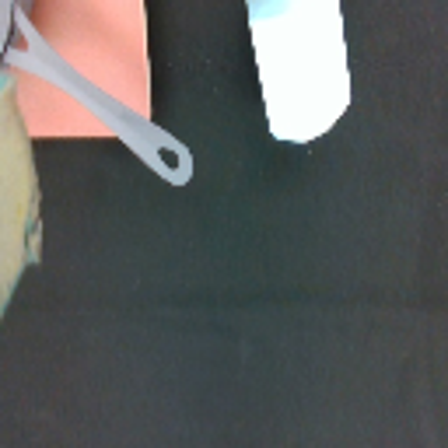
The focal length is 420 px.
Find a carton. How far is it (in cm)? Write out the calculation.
Location: (299, 71)
Edges: (260, 74), (343, 62)
Size in the image = √((343 - 260)² + (74 - 62)²) = 84 px
Physical size ≈ 5.1 cm
Distance from the camera = focal length × physical size / size in the image = 420 × 5.1 / 84 = 25.5 cm
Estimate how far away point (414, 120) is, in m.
0.33
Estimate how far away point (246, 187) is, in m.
0.35
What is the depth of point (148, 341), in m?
0.38
